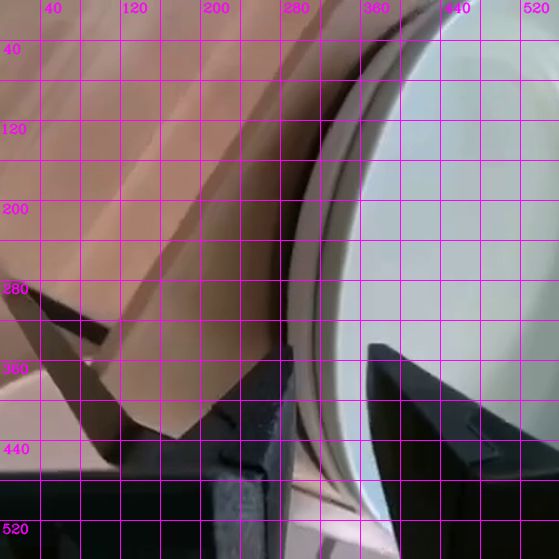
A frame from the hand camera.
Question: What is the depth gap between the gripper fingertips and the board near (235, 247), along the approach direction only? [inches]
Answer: 2.1 inches.

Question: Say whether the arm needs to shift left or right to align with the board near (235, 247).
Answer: Left.

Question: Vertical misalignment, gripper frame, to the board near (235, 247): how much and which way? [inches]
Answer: 0.4 inches up.

